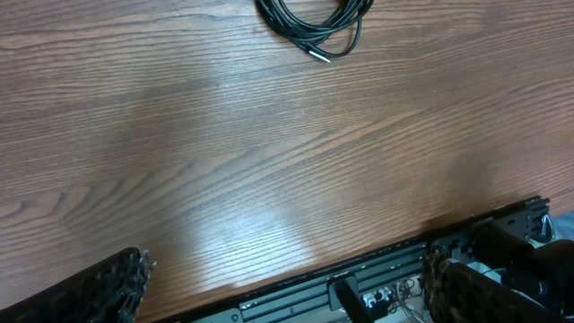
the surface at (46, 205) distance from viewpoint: 32.1 cm.
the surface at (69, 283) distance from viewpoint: 6.9 cm.
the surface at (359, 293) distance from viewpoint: 44.6 cm.
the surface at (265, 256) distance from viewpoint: 41.1 cm.
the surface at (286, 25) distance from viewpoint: 31.7 cm.
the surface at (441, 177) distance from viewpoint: 45.3 cm.
